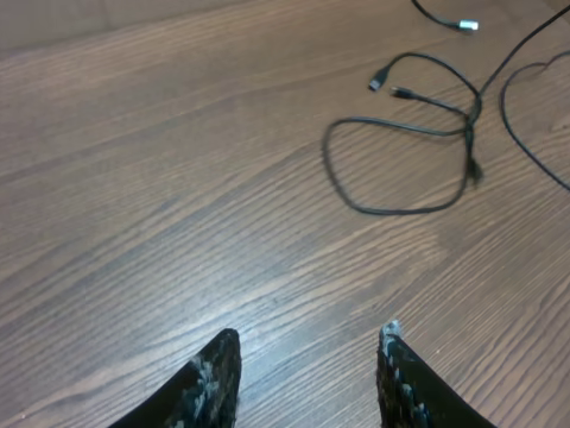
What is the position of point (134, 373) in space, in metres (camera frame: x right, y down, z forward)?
(-0.121, 0.129, 0.321)

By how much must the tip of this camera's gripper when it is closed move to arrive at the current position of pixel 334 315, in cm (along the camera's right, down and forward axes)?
(4.0, 6.2, 26.7)

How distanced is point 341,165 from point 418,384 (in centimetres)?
39.3

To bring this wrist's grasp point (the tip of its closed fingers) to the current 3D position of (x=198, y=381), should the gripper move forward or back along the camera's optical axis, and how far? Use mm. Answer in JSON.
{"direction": "back", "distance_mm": 28}

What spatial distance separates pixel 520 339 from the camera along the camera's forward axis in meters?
0.374

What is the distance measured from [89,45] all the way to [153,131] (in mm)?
152

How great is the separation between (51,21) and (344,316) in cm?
46.2

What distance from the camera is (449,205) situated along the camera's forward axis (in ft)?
1.446

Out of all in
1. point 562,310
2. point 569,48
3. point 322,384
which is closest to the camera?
point 322,384

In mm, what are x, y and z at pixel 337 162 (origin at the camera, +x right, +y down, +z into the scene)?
(62, -60, 447)

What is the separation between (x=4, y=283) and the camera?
0.342 m

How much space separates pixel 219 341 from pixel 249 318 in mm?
275

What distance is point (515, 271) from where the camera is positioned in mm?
410

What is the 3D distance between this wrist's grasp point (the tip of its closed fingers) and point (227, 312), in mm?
270

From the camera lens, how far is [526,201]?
0.459 metres

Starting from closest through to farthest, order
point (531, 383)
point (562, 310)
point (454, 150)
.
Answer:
point (531, 383)
point (562, 310)
point (454, 150)

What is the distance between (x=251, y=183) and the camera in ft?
1.374

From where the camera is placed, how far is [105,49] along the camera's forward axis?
48.2cm

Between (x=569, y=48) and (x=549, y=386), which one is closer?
(x=549, y=386)

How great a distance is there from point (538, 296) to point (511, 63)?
1.280 ft

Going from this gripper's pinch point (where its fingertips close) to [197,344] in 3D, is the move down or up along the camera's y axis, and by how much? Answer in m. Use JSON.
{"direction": "down", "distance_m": 0.078}

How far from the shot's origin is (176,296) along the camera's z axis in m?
0.354

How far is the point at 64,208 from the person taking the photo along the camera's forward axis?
38.0cm

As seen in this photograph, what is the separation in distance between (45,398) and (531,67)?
75.0cm

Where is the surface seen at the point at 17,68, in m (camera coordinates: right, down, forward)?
(-0.297, -0.162, 0.451)

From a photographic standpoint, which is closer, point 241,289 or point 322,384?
point 322,384

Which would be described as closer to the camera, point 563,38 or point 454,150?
point 454,150
